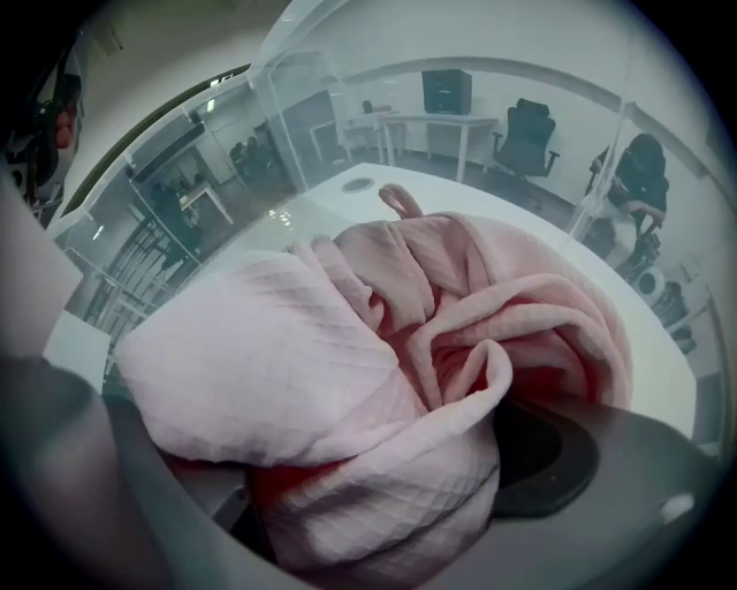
> What distance is there between the spot at (274,173) and the spot at (253,174)?
A. 18.8 cm
B. 7.4 cm
C. 11.8 cm
D. 4.7 cm
D
> The spot at (274,173) is how far from the camera?
A. 31.6 cm
B. 17.6 cm
C. 101.8 cm
D. 56.8 cm
A
> Need depth of the spot at (253,174) from the camera.
A. 15.1 cm
B. 109.2 cm
C. 29.2 cm
D. 56.4 cm
C
> What distance is the spot at (348,205) from the camera at?
A. 27.3 cm
B. 67.8 cm
C. 43.0 cm
A
